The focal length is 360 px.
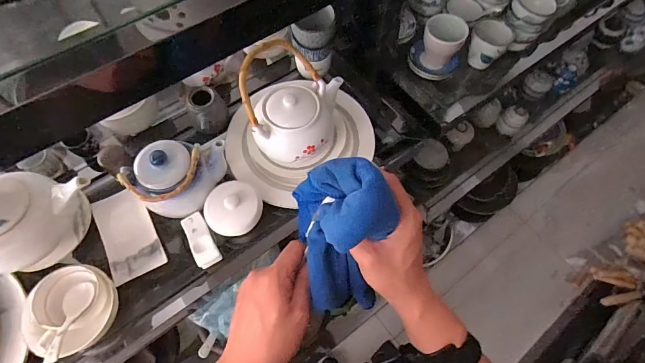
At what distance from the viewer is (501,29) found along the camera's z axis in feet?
2.290

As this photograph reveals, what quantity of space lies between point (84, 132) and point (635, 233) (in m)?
1.610

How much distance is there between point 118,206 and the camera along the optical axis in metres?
0.573

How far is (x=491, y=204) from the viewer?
1.555 metres

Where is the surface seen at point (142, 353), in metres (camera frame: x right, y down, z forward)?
(-0.354, 0.338, 0.700)

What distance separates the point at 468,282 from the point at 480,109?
3.531ft

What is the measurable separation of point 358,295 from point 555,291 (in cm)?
149.0

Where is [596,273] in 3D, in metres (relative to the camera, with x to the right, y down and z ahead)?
(1.044, 0.352, 1.356)

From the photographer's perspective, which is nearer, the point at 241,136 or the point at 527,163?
the point at 241,136

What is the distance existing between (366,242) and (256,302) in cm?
11.7

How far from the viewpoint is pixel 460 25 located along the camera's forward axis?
2.194 ft

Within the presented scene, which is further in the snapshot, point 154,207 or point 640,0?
point 640,0

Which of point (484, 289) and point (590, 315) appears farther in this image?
point (484, 289)

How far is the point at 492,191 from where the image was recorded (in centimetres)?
153.0

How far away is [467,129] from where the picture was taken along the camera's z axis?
3.406 ft

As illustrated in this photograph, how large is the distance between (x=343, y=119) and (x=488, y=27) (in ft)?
1.173

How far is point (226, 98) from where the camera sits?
679 mm

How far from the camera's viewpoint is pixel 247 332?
1.060ft

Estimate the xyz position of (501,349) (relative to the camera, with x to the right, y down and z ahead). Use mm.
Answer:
(836, 784, 1659)

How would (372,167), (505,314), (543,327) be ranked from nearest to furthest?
(372,167), (543,327), (505,314)

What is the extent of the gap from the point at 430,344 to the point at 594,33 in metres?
1.498

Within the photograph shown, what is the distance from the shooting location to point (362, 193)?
31.0cm

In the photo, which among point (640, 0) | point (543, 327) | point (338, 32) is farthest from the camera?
point (543, 327)
